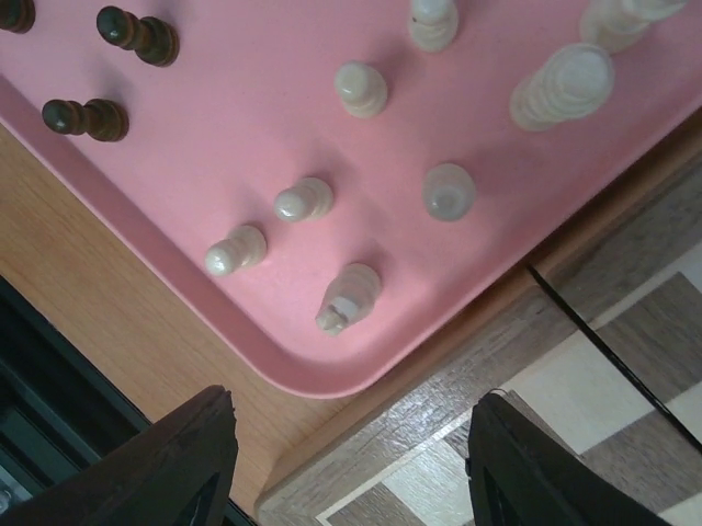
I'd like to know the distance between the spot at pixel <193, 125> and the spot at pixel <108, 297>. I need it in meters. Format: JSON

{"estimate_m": 0.088}

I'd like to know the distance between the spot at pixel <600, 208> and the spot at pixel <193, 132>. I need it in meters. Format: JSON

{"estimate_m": 0.143}

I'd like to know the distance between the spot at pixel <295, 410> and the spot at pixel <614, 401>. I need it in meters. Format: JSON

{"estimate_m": 0.120}

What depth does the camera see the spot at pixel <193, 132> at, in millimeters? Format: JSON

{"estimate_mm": 161}

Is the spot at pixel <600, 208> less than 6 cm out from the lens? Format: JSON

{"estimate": false}

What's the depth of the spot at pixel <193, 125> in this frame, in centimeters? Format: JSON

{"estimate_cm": 16.1}

